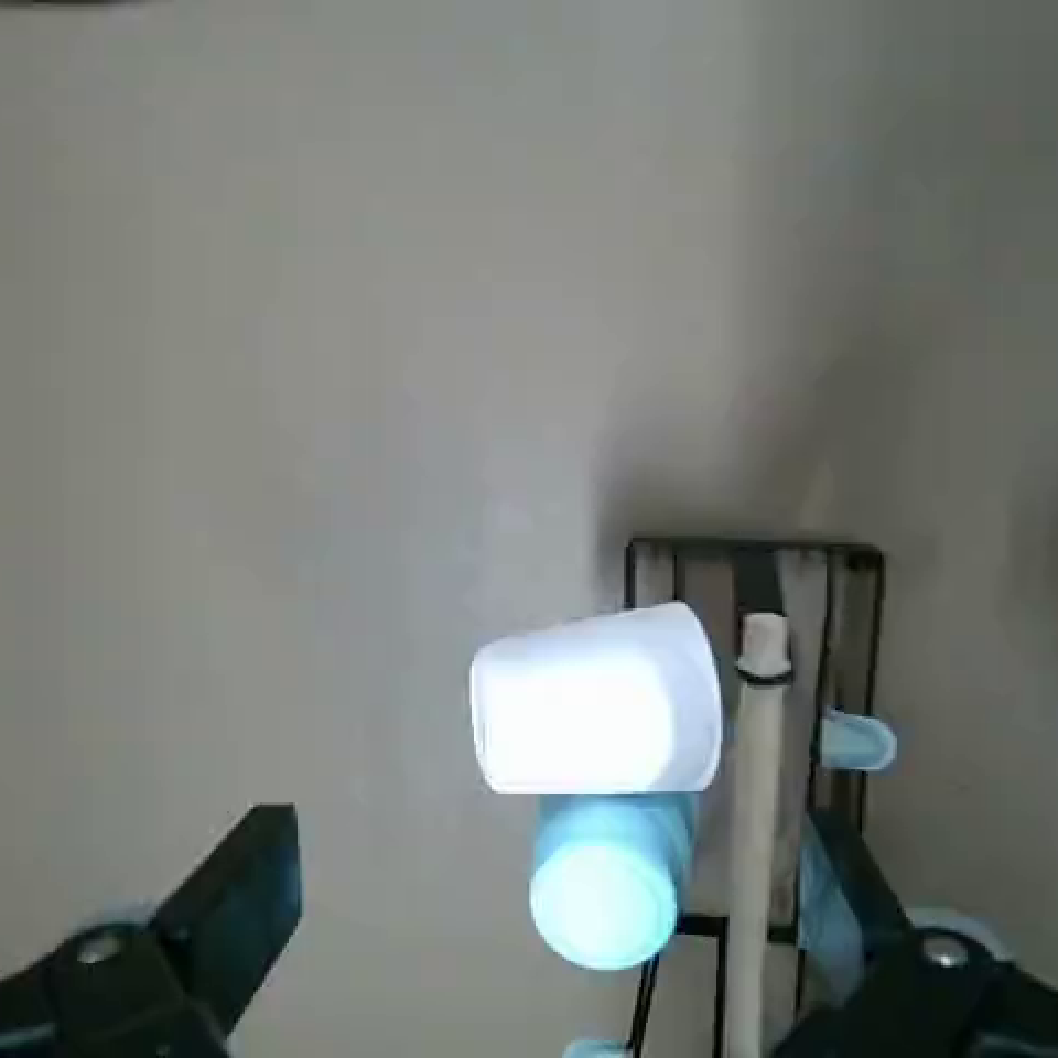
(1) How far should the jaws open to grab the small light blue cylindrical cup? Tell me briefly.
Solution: Somewhere near 6 cm.
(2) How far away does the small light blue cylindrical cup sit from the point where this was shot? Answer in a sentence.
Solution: The depth is 32 cm.
